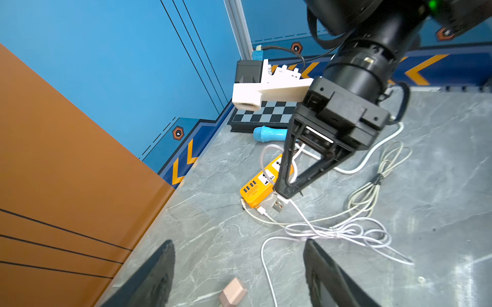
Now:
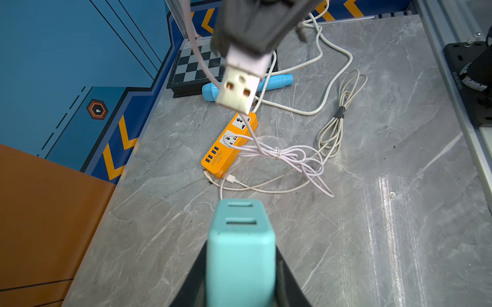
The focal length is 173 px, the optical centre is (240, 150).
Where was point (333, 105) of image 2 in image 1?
[372, 169]
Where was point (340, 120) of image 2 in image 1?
[377, 186]
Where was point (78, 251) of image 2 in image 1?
[140, 231]
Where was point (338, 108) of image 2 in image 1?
[376, 175]
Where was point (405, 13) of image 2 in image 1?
[480, 89]
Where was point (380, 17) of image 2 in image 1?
[446, 89]
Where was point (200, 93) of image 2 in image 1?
[251, 132]
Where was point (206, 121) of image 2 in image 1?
[251, 156]
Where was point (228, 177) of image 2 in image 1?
[259, 209]
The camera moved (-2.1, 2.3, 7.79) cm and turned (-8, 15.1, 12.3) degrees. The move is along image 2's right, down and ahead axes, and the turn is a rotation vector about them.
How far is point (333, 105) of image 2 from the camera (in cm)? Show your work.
In image 1: (372, 169)
Lens distortion: small
Corrected for the turn = (372, 169) rotated by (8, -15.1, -12.3) degrees = (310, 124)
Shift in x = 310 - 333 = -23 px
Pixels from centre = 310 - 240 = 70 px
Depth = (focal length · move right - pixels from centre · move ahead) / shift = (173 · (-2.1) - 70 · 7.79) / (-23) = (-363.3 - 545.3) / (-23) = -908.6 / (-23) = 39.5 cm
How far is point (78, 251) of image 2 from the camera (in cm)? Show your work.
In image 1: (140, 231)
Lens distortion: small, but non-square pixels can throw off triangulation
Depth ≈ 39.1 cm
